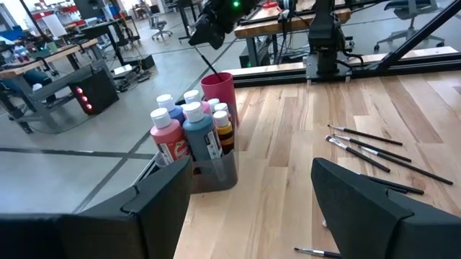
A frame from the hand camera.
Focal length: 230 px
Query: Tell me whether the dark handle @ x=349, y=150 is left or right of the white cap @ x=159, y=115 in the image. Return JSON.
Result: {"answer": "right"}
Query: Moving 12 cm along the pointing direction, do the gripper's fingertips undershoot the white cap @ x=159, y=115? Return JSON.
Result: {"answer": true}
